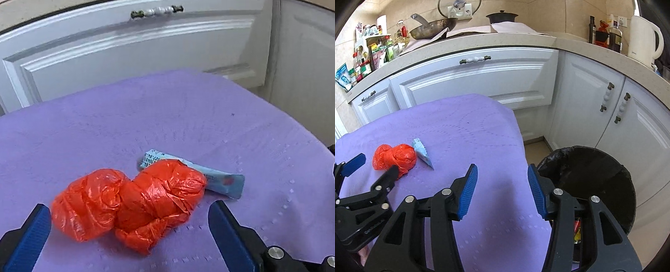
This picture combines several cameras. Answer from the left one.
As for the red plastic bag near <128, 203> and the pale blue wrapper near <223, 181>, the farther away is the pale blue wrapper.
The distance from the camera to the spot at <288, 121> comes out to 23.8 cm.
The depth at the spot at <117, 180> is 13.5 cm.
As the crow flies, the red plastic bag near <128, 203> to the pale blue wrapper near <223, 181> is 7.3 cm.
Comparing the spot at <279, 226> and the spot at <224, 86>, the more distant object is the spot at <224, 86>.
Along the camera's viewing axis, the spot at <181, 200> is 13.3 cm out.
